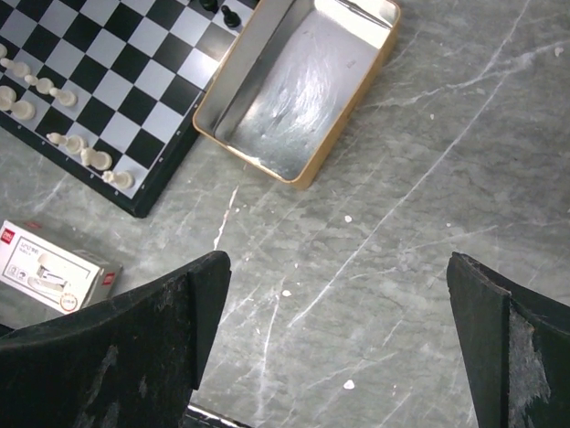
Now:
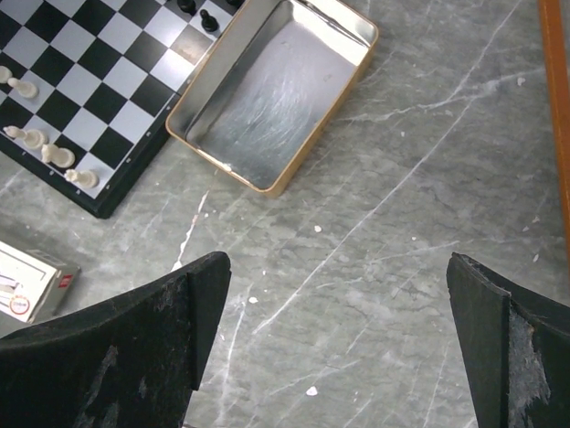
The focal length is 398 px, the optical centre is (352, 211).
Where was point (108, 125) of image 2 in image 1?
[140, 127]
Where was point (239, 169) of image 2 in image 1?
[267, 162]
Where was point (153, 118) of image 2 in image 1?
[182, 117]
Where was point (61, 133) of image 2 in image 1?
[99, 137]
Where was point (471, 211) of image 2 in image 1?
[510, 194]
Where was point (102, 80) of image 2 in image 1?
[134, 84]
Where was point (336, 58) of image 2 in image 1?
[359, 43]
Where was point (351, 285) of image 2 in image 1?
[384, 276]
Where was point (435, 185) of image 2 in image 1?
[469, 167]
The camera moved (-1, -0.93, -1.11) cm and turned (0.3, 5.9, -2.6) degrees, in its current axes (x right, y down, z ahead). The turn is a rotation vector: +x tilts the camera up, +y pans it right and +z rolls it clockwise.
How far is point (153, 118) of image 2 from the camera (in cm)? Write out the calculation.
In image 1: (182, 117)
Lens distortion: small
Corrected for the turn = (182, 117) rotated by (-0.3, -5.9, 2.6) degrees = (136, 106)
Shift in x = 136 - 153 = -17 px
Pixels from centre = 136 - 352 = -216 px
Depth = (focal length * move right - pixels from centre * move ahead) / shift = (398 * (-1) - (-216) * (-1.11)) / (-17) = (-398 - 239.76) / (-17) = -637.76 / (-17) = 37.5 cm
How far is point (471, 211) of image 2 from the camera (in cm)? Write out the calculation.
In image 1: (510, 194)
Lens distortion: small
Corrected for the turn = (510, 194) rotated by (-0.3, -5.9, 2.6) degrees = (465, 203)
Shift in y = 203 - 211 = -8 px, too small to triangulate
Estimated depth: about 40.8 cm
